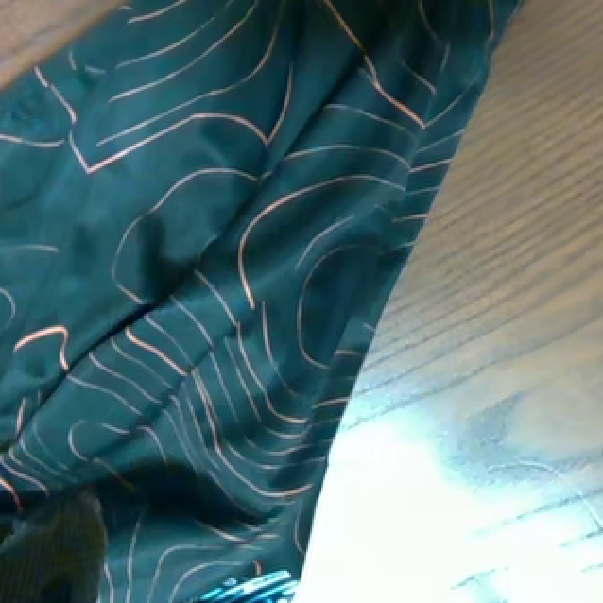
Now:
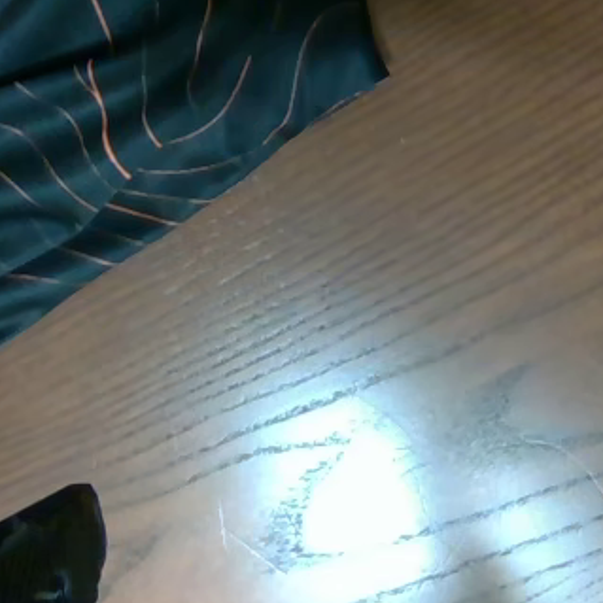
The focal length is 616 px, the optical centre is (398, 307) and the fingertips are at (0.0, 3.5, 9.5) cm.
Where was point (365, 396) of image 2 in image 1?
[383, 421]
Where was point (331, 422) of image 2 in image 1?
[358, 444]
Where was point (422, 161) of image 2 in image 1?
[431, 225]
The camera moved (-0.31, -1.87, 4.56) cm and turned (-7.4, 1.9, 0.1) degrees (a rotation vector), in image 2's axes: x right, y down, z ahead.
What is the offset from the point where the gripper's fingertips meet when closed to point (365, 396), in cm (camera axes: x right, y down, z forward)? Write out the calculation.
Match in image 1: (383, 421)
Lens distortion: small
Without the rotation = (383, 421) rotated by (7.4, -1.9, -0.1) degrees = (363, 340)
Shift in y = 340 - 396 = -56 px
Pixels from centre = 340 - 307 = 33 px
Depth = (focal length * move down - pixels from centre * move ahead) / shift = (616 * (-1.87) - 33 * 4.56) / (-56) = (-1151.92 - 150.48) / (-56) = -1302.4 / (-56) = 23.3 cm
Right of the camera = (x - centre x) * depth / focal length = (365 - 398) * 23.3 / 616 = -1.2 cm
Down from the camera = (y - centre y) * depth / focal length = (396 - 307) * 23.3 / 616 = 3.4 cm
Offset = (right, down, depth) - fingertips = (-1.2, 3.4, 23.3) - (0.0, 3.5, 9.5) = (-1.2, -0.1, 13.8) cm
Between the fingers? no
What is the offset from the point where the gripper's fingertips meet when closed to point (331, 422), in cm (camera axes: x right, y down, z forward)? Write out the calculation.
Match in image 1: (358, 444)
Lens distortion: small
Without the rotation = (358, 444) rotated by (7.4, -1.9, -0.1) degrees = (339, 363)
Shift in y = 363 - 422 = -59 px
Pixels from centre = 363 - 307 = 56 px
Depth = (focal length * move down - pixels from centre * move ahead) / shift = (616 * (-1.87) - 56 * 4.56) / (-59) = (-1151.92 - 255.36) / (-59) = -1407.28 / (-59) = 23.9 cm
Right of the camera = (x - centre x) * depth / focal length = (331 - 398) * 23.9 / 616 = -2.6 cm
Down from the camera = (y - centre y) * depth / focal length = (422 - 307) * 23.9 / 616 = 4.5 cm
Offset = (right, down, depth) - fingertips = (-2.6, 4.5, 23.9) - (0.0, 3.5, 9.5) = (-2.6, 1.0, 14.4) cm
Between the fingers? no
